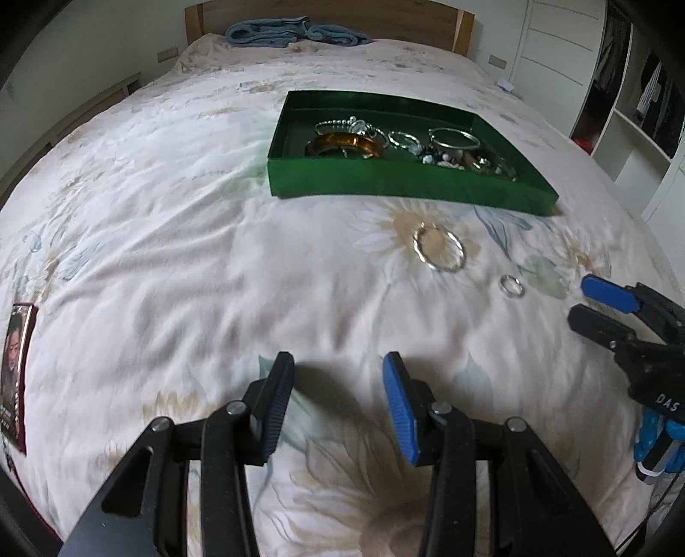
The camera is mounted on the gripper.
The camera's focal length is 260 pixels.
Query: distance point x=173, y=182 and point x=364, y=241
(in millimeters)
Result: 199 millimeters.
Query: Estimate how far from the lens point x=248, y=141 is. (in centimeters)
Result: 25.1 centimeters.
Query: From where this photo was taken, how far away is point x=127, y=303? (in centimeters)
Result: 13.6 centimeters.
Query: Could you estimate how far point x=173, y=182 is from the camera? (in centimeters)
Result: 20.8 centimeters.
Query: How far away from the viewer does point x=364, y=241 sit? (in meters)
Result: 0.174 meters.
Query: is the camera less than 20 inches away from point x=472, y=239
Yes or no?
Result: Yes.
